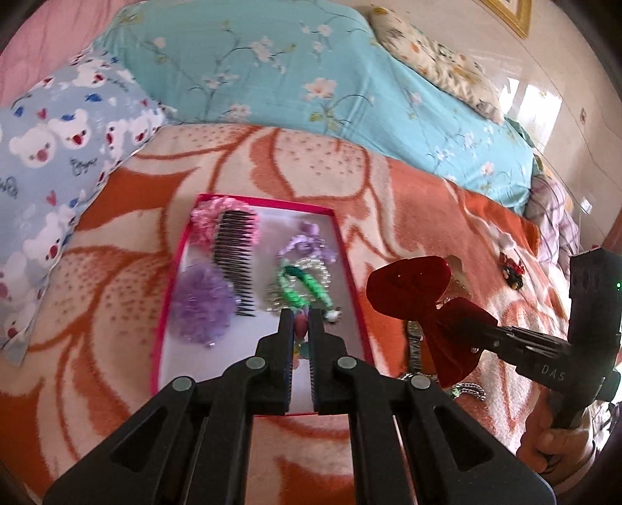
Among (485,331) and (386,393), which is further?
(485,331)

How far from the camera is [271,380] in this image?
0.239 feet

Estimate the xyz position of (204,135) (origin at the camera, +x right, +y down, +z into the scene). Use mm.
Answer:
(-193, -241, 418)

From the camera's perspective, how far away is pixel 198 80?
1.222 ft

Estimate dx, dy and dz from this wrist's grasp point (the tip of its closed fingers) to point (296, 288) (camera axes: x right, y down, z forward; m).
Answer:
(-0.002, 0.004, 0.138)

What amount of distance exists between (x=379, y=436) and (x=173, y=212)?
14.44 inches

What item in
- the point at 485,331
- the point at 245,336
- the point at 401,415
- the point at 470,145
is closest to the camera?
the point at 401,415

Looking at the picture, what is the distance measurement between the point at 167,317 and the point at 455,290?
41.5 centimetres

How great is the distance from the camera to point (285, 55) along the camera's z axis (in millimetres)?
350

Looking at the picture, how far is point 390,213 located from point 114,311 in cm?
49.5

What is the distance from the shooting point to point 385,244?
417 mm

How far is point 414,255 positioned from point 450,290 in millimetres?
101

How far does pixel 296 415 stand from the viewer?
18.9 centimetres

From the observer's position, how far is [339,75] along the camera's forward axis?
1.269ft

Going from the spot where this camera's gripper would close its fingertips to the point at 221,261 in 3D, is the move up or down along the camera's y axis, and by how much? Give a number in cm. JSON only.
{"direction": "up", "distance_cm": 2.6}

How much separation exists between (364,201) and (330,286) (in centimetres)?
23.2

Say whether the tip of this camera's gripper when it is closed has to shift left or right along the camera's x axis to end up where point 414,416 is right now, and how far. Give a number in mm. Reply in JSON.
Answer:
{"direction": "right", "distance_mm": 34}

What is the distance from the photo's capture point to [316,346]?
88mm

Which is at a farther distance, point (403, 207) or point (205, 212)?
point (403, 207)

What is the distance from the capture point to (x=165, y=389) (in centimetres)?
6.1

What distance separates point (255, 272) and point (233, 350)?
0.105m

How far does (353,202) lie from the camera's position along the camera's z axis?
1.457 feet

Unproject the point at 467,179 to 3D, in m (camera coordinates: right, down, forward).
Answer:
(0.518, -0.230, 0.578)

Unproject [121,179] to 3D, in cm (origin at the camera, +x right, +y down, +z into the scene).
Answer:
(-32.4, -13.6, 33.2)

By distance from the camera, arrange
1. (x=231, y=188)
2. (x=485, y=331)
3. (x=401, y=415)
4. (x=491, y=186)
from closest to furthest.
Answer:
(x=401, y=415), (x=485, y=331), (x=231, y=188), (x=491, y=186)

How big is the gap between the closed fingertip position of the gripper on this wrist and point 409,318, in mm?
114

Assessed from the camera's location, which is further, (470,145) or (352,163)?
(470,145)
